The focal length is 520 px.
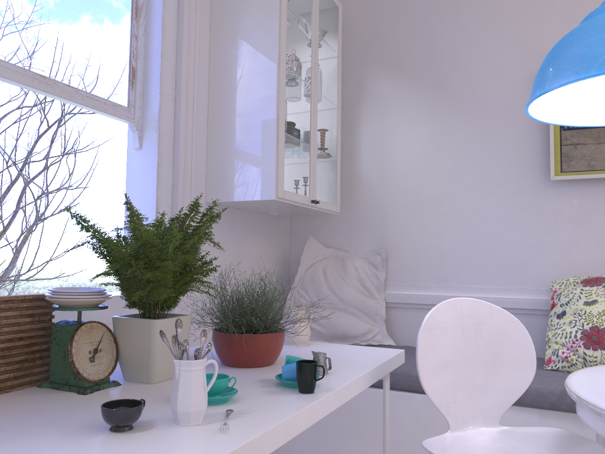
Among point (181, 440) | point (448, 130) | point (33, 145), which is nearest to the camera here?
point (181, 440)

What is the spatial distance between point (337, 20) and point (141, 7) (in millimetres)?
1247

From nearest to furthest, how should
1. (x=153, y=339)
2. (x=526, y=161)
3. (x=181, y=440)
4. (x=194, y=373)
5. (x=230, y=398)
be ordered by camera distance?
(x=181, y=440)
(x=194, y=373)
(x=230, y=398)
(x=153, y=339)
(x=526, y=161)

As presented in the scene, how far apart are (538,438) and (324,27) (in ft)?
7.61

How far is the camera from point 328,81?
3005 millimetres

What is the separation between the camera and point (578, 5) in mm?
2790

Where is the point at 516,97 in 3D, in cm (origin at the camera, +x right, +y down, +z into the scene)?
(118, -71, 289)

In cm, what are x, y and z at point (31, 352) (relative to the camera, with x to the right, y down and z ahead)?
(-70, 32, 136)

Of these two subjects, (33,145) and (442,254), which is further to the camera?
(33,145)

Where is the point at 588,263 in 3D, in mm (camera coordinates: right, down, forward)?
(1468, 186, 2687)

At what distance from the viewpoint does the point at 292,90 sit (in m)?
2.58

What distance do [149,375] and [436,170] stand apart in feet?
7.09

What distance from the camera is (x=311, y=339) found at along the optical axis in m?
2.97

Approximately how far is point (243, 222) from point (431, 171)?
1135 millimetres

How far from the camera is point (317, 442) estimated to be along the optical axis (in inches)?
96.7

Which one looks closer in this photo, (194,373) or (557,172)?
(194,373)

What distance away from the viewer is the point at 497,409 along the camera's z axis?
1.65m

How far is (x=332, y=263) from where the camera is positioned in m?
3.17

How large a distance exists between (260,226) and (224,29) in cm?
109

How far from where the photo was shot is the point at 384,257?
10.2ft

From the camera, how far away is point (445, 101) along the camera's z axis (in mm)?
3051

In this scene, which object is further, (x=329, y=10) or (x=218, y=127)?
(x=329, y=10)

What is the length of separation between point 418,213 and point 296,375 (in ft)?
6.34
